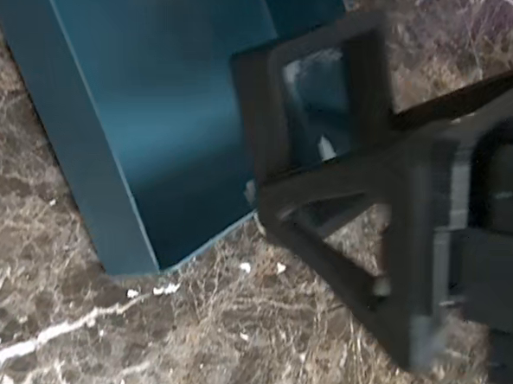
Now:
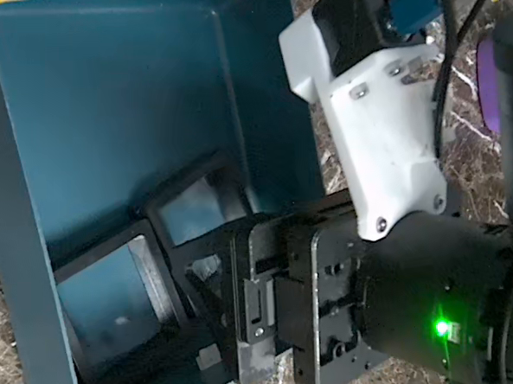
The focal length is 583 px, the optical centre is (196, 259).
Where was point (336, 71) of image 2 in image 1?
moved
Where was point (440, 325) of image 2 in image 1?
moved
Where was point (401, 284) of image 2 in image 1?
moved
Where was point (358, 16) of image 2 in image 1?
moved
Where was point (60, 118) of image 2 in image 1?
out of view
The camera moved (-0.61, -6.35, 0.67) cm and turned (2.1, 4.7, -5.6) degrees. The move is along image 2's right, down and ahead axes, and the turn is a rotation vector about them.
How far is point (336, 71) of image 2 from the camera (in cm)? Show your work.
Same point in image 1: it moved, so can't triangulate
Depth by eye ≈ 22.1 cm
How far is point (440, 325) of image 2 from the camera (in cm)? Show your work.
Same point in image 1: it moved, so can't triangulate
Depth by eye ≈ 19.7 cm
